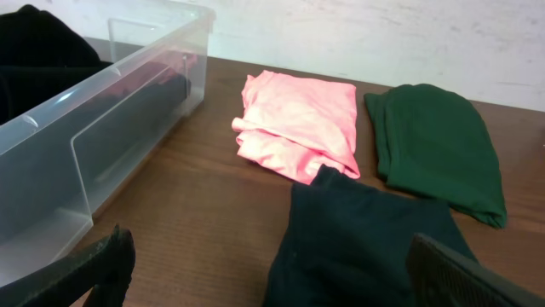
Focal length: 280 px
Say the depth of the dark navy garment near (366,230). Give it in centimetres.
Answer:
Approximately 25.8 cm.
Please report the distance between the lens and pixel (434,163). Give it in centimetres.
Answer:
33.2 cm from the camera.
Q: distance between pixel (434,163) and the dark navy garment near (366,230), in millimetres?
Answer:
They're about 145 mm apart.
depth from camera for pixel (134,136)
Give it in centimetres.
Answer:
I'd estimate 29.2 cm.
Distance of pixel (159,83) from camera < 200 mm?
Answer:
no
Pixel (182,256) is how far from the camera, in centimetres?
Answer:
Roughly 24.7 cm.
